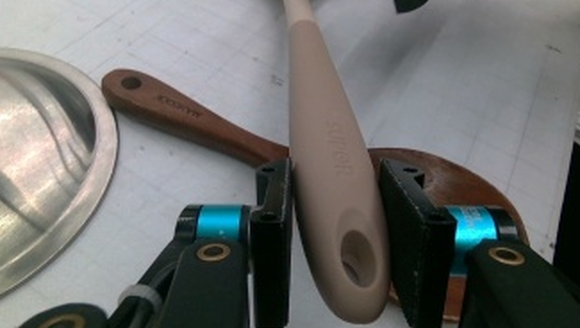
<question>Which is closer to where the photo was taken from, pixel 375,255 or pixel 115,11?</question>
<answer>pixel 375,255</answer>
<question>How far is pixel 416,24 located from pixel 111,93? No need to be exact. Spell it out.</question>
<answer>twenty centimetres</answer>
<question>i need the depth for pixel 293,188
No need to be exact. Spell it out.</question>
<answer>nine centimetres</answer>
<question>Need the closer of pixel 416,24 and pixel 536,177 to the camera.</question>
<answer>pixel 536,177</answer>
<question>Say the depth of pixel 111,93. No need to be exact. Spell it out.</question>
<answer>nineteen centimetres</answer>
